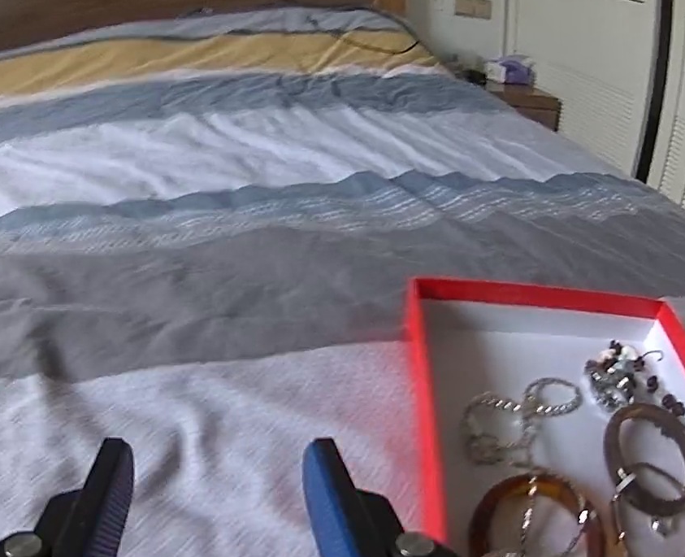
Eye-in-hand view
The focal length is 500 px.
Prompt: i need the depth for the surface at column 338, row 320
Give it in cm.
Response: 32 centimetres

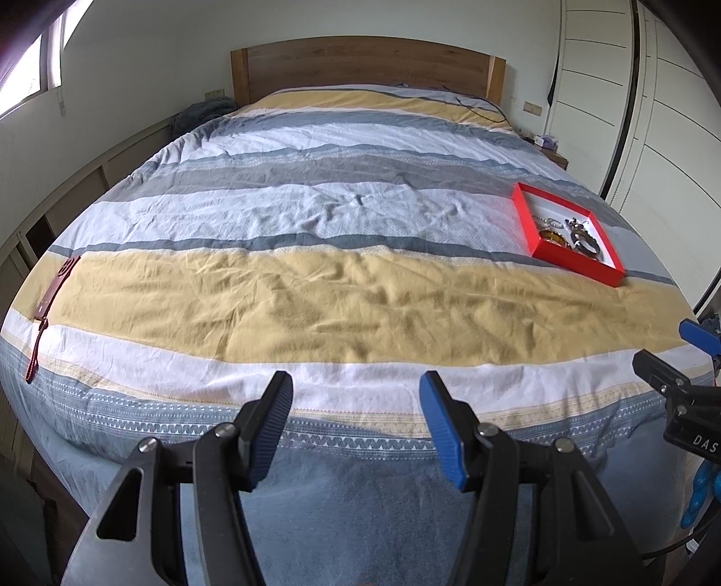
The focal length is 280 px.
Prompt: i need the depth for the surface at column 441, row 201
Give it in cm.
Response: 45 centimetres

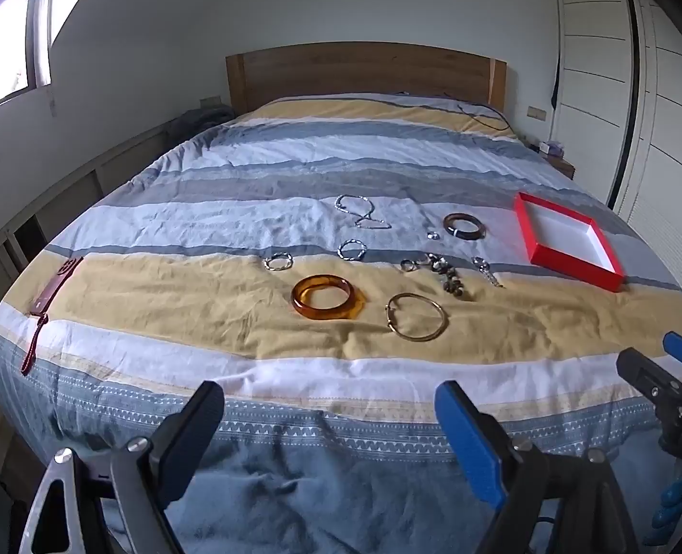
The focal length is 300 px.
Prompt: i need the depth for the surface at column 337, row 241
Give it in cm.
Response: 44 centimetres

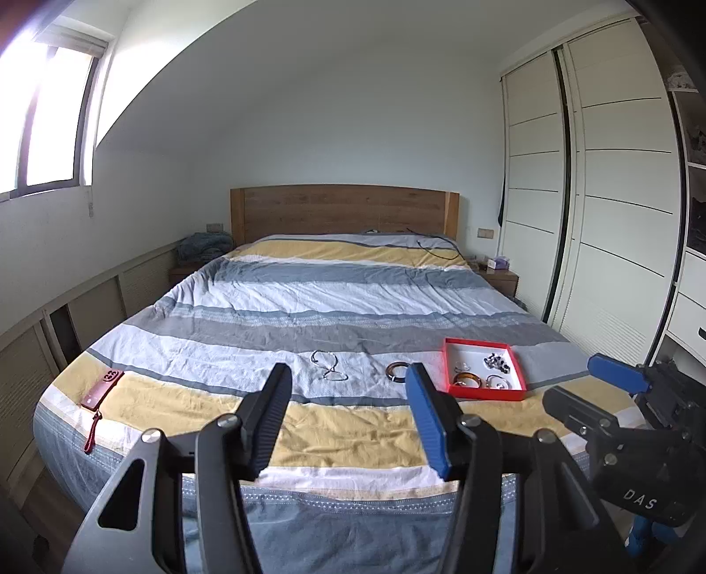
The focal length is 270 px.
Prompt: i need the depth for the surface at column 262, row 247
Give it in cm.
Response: 171 centimetres

